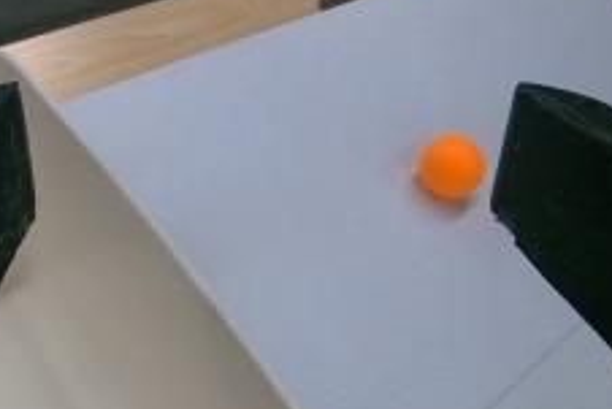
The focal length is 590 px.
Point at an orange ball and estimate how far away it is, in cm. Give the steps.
Pixel: (453, 161)
Edges: (418, 166), (483, 166)
Apparent size = 483 − 418 = 65 px
True size ≈ 3.9 cm
Distance = focal length × true size ÷ apparent size = 590 × 3.9 ÷ 65 = 35.4 cm
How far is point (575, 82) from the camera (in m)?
0.487
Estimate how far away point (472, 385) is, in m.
0.301
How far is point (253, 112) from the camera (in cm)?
41.9
